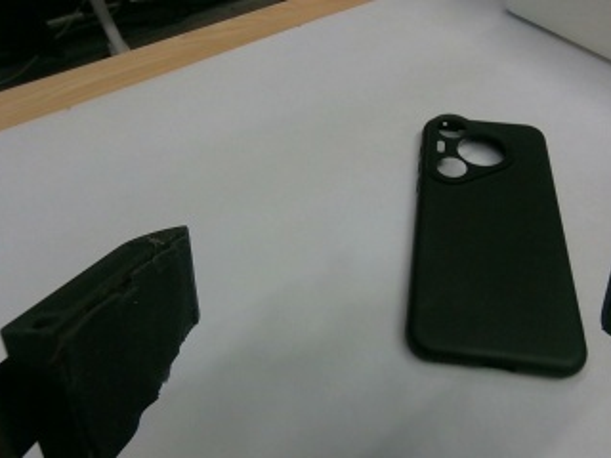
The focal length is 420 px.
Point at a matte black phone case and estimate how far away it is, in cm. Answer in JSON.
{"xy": [493, 315], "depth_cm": 18.7}
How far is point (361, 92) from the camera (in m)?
0.309
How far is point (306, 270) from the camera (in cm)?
21.3
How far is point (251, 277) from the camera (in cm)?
21.1
